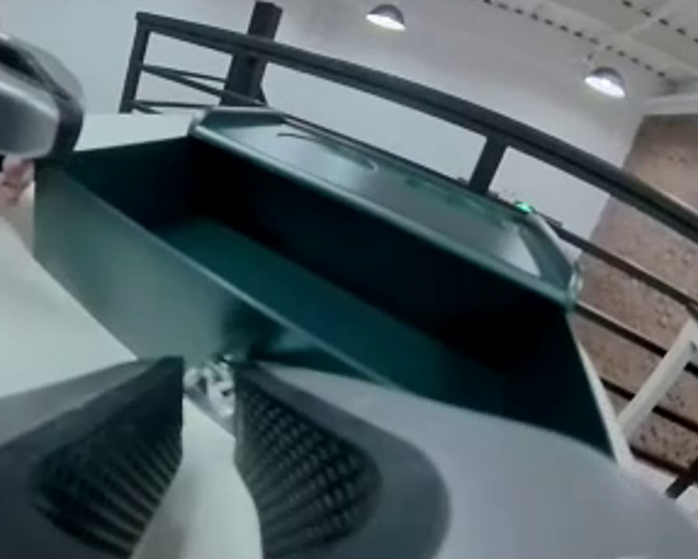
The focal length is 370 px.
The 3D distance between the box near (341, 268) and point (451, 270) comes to 7 centimetres.
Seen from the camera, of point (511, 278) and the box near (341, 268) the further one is the box near (341, 268).
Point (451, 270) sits 24 centimetres from the camera.
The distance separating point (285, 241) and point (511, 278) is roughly 14 centimetres.
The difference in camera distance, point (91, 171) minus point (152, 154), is -4 centimetres.
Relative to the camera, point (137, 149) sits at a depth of 17 centimetres.
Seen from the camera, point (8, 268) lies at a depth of 12 centimetres.
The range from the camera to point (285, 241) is 25 centimetres.
